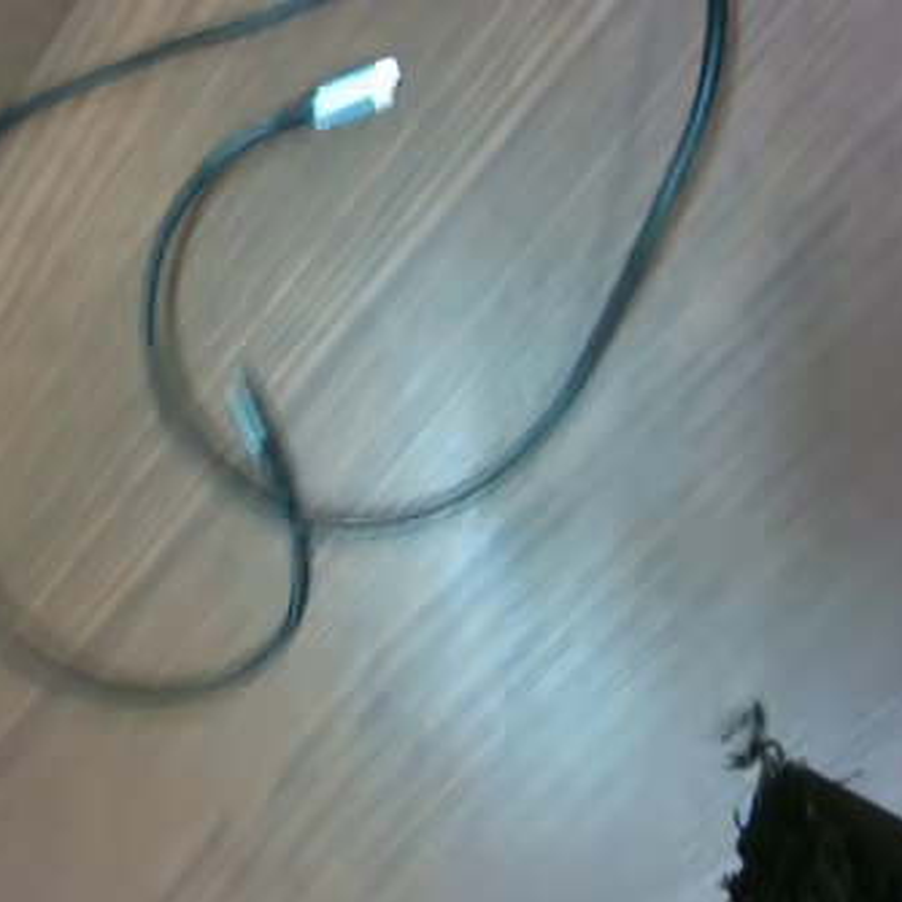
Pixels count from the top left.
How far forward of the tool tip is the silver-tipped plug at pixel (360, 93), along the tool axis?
Estimated 25.0 cm.
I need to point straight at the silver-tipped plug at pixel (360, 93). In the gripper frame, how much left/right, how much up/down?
The gripper should go 1.0 cm to the right and 6.8 cm up.
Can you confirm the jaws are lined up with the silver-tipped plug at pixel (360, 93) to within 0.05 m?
No.
